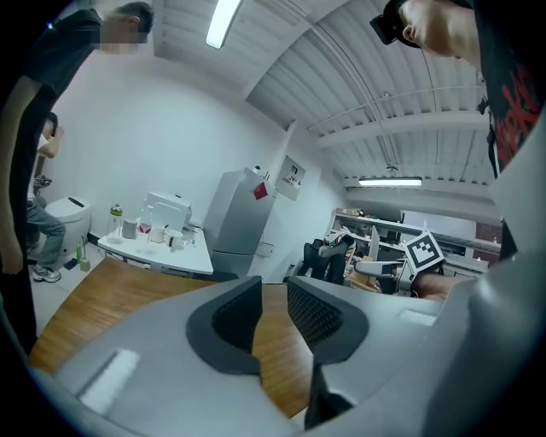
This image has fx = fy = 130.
How much farther away does the point at (x=340, y=228) sit than the point at (x=343, y=152), in cm? Leave out the unit.
82
Does the point at (x=308, y=235) appear deeper in the image than the point at (x=178, y=133)?
yep
Find the distance between the point at (x=281, y=158) and the camera. Report lengths in cm. Leave out the unit.
196
